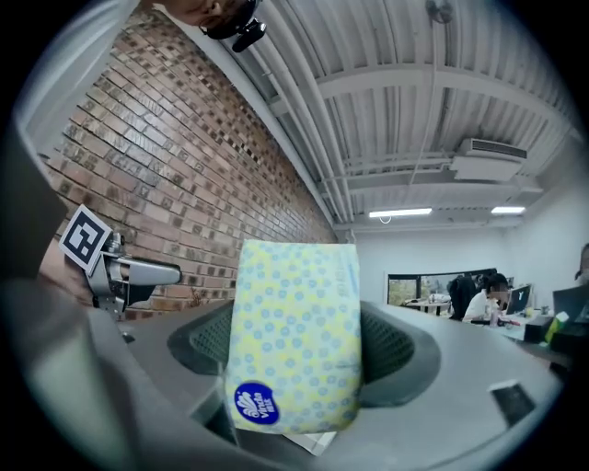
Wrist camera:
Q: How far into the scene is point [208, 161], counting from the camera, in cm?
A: 63.5 centimetres.
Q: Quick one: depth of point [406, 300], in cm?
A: 276.2 centimetres.
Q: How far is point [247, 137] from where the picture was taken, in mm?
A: 890 millimetres.
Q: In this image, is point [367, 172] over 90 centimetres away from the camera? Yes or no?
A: Yes.
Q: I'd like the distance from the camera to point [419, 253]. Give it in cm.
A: 284.6 centimetres.
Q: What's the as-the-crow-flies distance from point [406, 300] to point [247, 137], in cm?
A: 439.7 centimetres.
